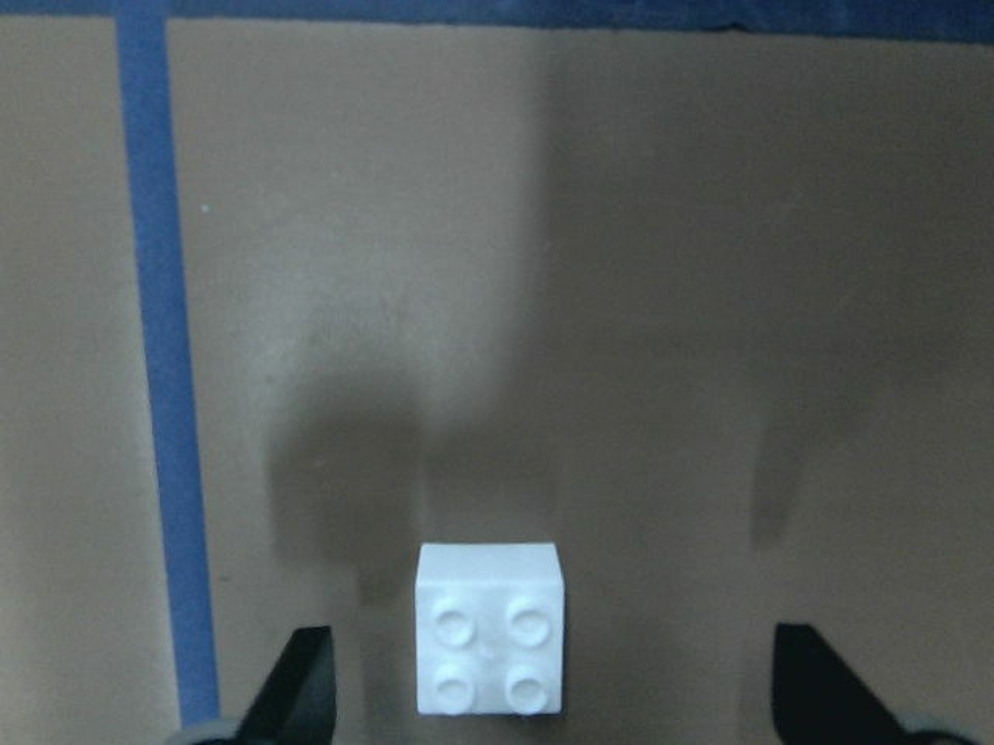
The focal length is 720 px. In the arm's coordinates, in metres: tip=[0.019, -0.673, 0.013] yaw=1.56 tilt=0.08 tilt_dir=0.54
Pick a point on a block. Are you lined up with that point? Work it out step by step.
Block: pixel (490, 649)
Spot straight below the gripper: (556, 633)
Offset right in the picture ≈ -0.015 m
Offset up in the picture ≈ -0.004 m
Picture right, in the arm's axes = (cos(yaw), sin(yaw)) = (cos(1.56), sin(1.56)) = (0.011, 1.000)
Picture up, in the arm's axes = (-sin(yaw), cos(yaw)) = (-1.000, 0.011)
Move = offset right × picture right + offset up × picture up = -0.015 × (0.011, 1.000) + (-0.004) × (-1.000, 0.011) = (0.004, -0.015) m
Target = tip + move = (0.019, -0.673) + (0.004, -0.015) = (0.023, -0.688) m
Length of the move = √(0.004² + (-0.015)²) = 0.016 m
Lined up (within 0.02 m)? 0.016 < 0.02, so yes
